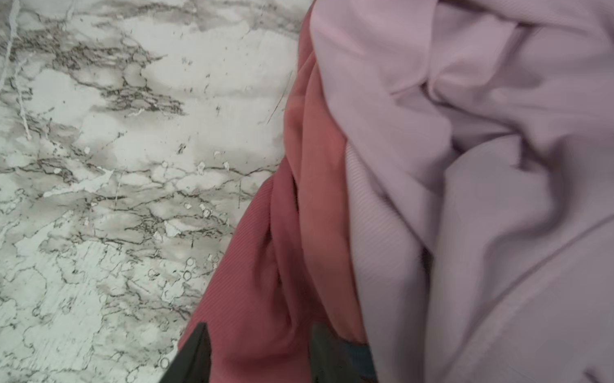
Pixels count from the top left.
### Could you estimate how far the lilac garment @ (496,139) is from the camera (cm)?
14.1 cm

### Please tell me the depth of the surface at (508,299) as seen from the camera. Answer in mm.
105 mm

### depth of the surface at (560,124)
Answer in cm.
14.0 cm

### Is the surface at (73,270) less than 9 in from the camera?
Yes

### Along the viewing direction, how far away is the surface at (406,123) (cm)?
14.5 cm

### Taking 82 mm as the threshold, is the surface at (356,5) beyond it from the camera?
Yes

